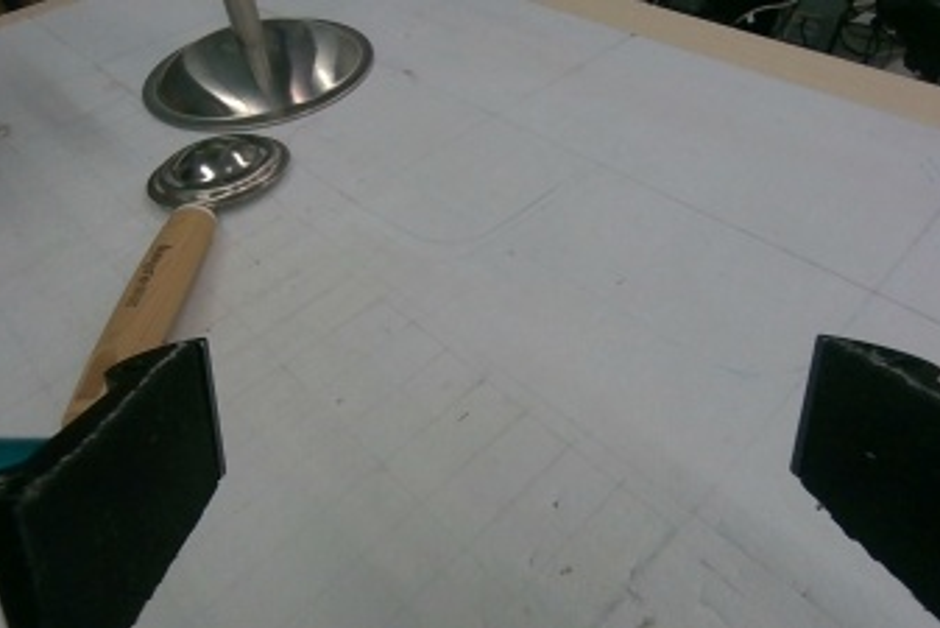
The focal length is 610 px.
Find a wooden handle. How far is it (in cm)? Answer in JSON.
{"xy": [146, 311], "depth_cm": 22.0}
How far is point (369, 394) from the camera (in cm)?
21.5
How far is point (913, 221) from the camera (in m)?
0.251
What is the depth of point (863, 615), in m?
0.156
